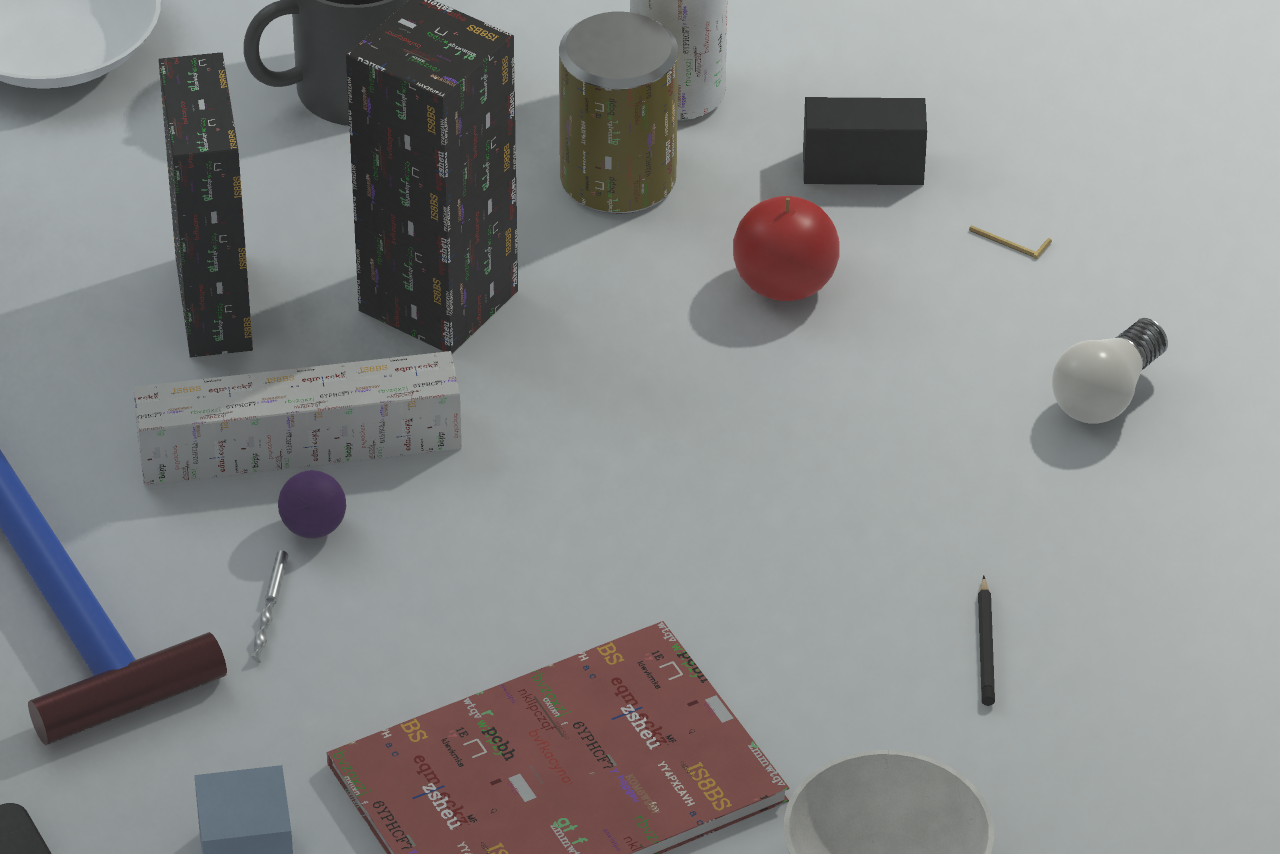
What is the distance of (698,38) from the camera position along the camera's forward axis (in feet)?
9.599

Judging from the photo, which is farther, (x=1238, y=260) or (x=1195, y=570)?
(x=1238, y=260)

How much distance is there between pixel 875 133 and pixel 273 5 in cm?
38.9

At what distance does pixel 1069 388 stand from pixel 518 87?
46.4 centimetres

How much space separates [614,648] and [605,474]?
0.153 m

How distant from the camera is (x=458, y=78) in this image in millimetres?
2687

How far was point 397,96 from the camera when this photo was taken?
106.22 inches

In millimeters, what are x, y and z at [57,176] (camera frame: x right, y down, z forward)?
(-370, -159, 2934)

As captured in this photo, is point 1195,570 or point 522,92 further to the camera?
point 522,92

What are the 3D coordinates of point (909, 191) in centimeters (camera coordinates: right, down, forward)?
(17.1, -14.9, 292.8)

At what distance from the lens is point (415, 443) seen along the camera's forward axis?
274.7 centimetres

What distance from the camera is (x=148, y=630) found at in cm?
264.8

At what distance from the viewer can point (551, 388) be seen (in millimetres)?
2795

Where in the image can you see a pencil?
[986, 644]

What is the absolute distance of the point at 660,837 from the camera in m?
2.522

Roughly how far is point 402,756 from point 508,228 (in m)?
0.395

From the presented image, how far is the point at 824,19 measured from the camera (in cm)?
305.3

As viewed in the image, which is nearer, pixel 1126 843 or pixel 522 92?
pixel 1126 843

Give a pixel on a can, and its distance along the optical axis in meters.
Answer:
(618,112), 2.848 meters
